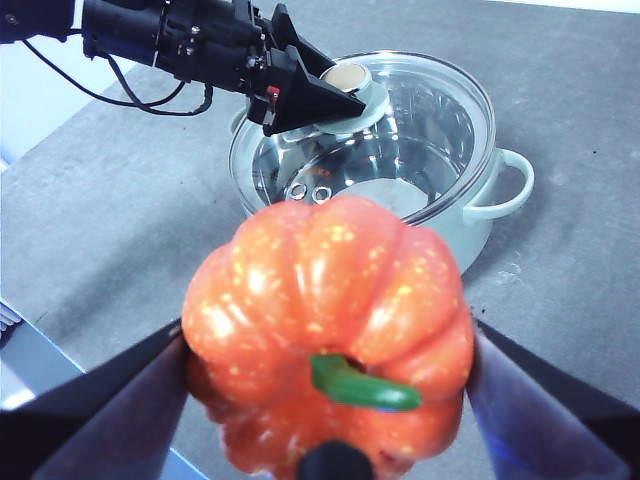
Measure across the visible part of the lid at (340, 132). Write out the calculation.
Physical span: about 24.5 cm
Opposite edges: (239, 126), (493, 142)
Span in the image = sqrt((493 - 239)^2 + (142 - 126)^2) = 255 px
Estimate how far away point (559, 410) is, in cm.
7.5
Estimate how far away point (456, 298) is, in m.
0.101
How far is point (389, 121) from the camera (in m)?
0.493
